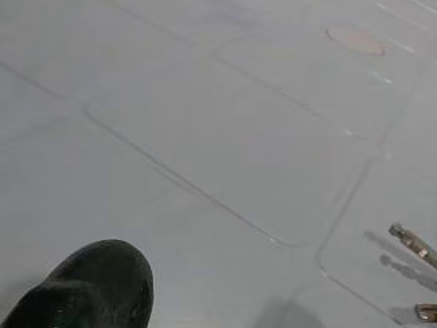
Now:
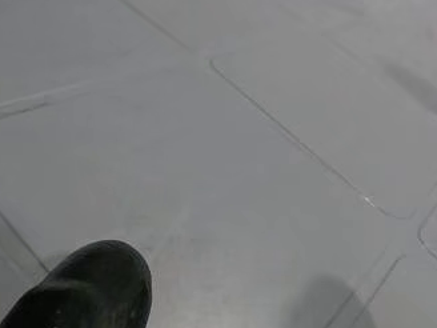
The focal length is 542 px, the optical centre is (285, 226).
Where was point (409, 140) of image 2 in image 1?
[306, 157]
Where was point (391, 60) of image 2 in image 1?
[285, 71]
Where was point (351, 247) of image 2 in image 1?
[244, 292]
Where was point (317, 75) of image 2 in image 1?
[205, 102]
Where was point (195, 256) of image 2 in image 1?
out of view
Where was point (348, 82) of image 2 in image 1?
[239, 103]
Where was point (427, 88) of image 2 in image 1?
[324, 95]
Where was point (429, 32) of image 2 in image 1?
[326, 33]
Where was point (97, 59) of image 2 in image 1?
out of view
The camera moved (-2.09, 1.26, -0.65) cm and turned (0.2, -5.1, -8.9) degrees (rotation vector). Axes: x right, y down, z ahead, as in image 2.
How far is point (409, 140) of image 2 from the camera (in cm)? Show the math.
Match in image 1: (306, 157)
Lens distortion: small
Corrected for the turn = (306, 157) rotated by (-0.2, 5.1, 8.9) degrees = (365, 166)
Parallax in x = 365 - 409 = -44 px
Pixels from centre = 365 - 285 = 80 px
Depth = (focal length * move right - pixels from centre * move ahead) / parallax = (542 * (-2.09) - 80 * (-0.65)) / (-44) = (-1132.78 - (-52)) / (-44) = -1080.78 / (-44) = 24.6 cm
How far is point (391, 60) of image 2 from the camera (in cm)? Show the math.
Match in image 1: (285, 71)
Lens distortion: small
Corrected for the turn = (285, 71) rotated by (-0.2, 5.1, 8.9) degrees = (357, 78)
Parallax in x = 357 - 391 = -34 px
Pixels from centre = 357 - 285 = 72 px
Depth = (focal length * move right - pixels from centre * move ahead) / parallax = (542 * (-2.09) - 72 * (-0.65)) / (-34) = (-1132.78 - (-46.8)) / (-34) = -1085.98 / (-34) = 31.9 cm
